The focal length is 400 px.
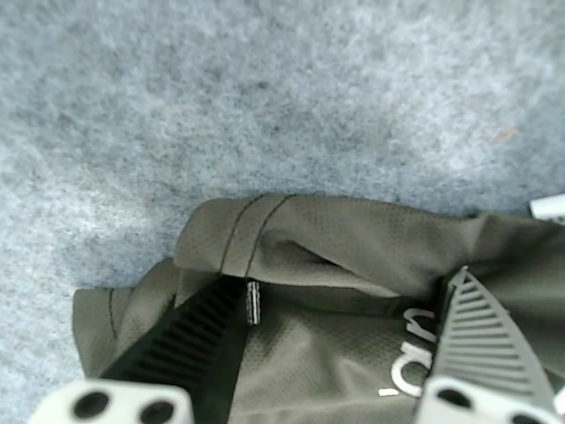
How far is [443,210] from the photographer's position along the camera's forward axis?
114 mm

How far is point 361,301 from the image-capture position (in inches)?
4.93

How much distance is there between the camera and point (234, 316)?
4.14 inches

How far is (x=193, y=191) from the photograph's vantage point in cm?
11.5

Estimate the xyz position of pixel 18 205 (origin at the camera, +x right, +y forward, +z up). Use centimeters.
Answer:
(-7.8, 12.3, 0.1)

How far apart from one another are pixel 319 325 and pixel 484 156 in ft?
0.217

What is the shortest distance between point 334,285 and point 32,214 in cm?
9.5

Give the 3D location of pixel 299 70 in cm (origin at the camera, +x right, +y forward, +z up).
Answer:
(0.6, 9.3, 3.2)

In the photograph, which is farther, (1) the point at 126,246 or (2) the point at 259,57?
(1) the point at 126,246

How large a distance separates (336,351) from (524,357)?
53mm

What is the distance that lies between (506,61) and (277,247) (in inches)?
2.85

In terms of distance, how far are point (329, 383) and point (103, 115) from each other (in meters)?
0.103

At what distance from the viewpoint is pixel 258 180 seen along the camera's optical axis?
0.111 metres

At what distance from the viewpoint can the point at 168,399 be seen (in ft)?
0.236

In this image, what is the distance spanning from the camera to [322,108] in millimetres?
98

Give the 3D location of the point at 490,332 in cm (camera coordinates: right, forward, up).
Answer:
(4.9, 9.2, -2.8)

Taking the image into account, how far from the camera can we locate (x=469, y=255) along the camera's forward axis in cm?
11.6

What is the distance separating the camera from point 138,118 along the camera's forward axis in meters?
0.103

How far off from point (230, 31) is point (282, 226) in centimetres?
5.1
